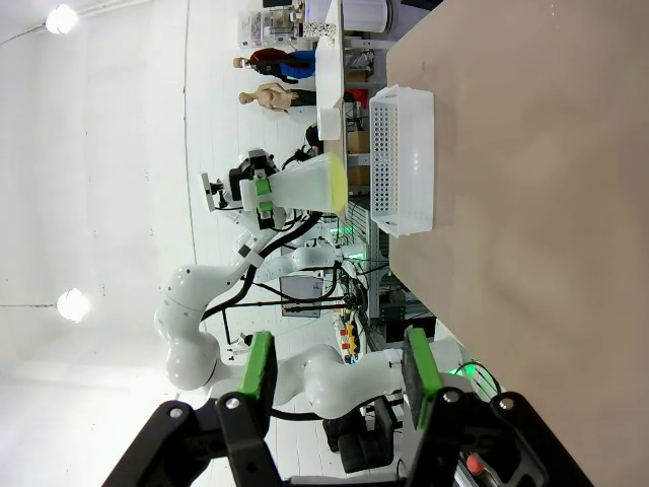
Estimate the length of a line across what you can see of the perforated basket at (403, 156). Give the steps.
Real size: about 27.2 cm
Edges: (401, 87), (403, 234)
Apparent size = sqrt((403 - 401)^2 + (234 - 87)^2) = 147 px
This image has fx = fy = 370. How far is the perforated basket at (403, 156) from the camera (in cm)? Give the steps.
Distance = focal length * real size / apparent size = 370 * 27.2 / 147 = 68.5 cm
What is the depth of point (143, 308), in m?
4.26
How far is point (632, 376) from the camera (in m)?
0.23
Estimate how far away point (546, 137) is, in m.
0.35
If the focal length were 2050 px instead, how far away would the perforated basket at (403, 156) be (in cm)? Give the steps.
Distance = focal length * real size / apparent size = 2050 * 27.2 / 147 = 379.3 cm
